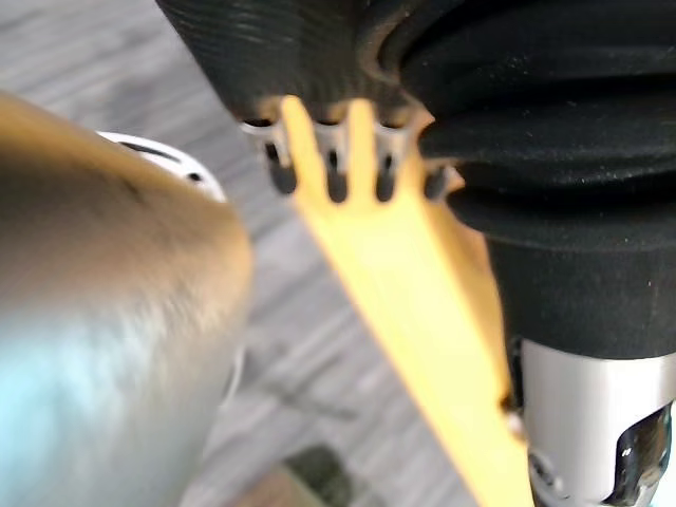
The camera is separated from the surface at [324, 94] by 10.2 cm.
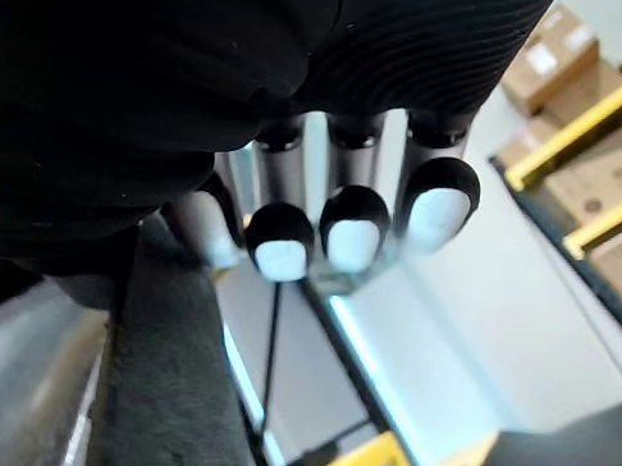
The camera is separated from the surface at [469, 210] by 12.8 cm.
